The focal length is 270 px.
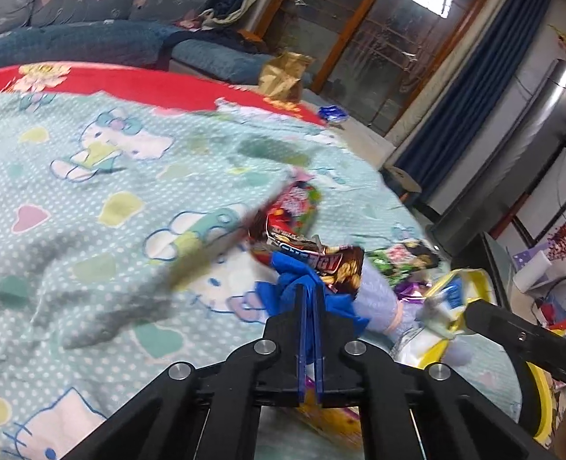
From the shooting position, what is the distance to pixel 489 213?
4.936ft

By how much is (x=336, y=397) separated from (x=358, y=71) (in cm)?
256.5

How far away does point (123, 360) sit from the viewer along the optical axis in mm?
106

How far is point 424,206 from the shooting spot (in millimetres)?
2047

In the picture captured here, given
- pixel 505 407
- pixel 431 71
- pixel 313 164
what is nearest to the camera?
pixel 505 407

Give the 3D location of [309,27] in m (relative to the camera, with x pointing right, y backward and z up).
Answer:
(0.195, -2.018, 1.893)

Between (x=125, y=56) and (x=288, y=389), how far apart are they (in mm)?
1978

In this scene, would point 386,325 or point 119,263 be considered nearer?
point 119,263

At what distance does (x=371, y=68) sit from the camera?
200.8 centimetres

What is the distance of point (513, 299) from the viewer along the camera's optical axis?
72.8 centimetres

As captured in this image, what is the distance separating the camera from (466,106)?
4.873ft

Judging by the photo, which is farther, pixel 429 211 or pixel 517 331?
pixel 429 211

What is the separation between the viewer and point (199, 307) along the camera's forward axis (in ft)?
0.497

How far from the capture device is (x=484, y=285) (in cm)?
12.6

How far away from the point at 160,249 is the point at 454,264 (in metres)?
1.527

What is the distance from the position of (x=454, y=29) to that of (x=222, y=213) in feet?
8.478

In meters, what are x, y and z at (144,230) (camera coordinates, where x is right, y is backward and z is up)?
(-0.088, -0.157, 0.000)

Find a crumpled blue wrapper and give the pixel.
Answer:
(288, 277)
